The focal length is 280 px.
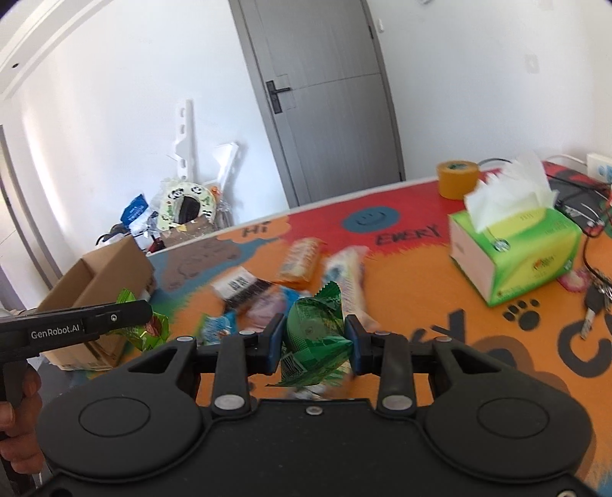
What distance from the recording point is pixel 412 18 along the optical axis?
93.8 cm

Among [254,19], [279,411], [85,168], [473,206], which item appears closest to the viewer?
[279,411]

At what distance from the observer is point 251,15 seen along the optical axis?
1.336m

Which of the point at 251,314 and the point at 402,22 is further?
the point at 402,22

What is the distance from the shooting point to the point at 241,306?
316mm

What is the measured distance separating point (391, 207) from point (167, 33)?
198.4 centimetres

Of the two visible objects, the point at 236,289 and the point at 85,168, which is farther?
the point at 85,168

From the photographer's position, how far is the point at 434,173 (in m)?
1.410

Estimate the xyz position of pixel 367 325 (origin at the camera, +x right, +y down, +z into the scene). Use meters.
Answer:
(0.045, 0.061, 0.232)

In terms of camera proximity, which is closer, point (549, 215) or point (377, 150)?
point (549, 215)

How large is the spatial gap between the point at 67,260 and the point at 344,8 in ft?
10.432

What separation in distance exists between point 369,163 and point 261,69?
38.42 inches

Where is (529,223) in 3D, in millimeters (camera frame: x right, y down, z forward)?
(208, -27, 219)

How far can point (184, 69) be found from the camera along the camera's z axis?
1.469m

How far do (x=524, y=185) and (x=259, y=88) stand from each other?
1.780 m

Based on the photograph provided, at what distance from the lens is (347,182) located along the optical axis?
1958 millimetres

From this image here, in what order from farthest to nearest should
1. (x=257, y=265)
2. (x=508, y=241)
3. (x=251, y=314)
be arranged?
(x=257, y=265)
(x=251, y=314)
(x=508, y=241)

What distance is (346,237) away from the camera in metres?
0.421

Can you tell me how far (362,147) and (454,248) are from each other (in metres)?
1.713

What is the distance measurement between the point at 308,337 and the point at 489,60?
0.983 metres

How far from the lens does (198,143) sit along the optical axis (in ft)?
5.677

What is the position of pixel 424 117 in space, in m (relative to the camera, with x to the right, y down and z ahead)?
(0.575, -0.699, 1.291)

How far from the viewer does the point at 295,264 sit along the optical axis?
348 mm
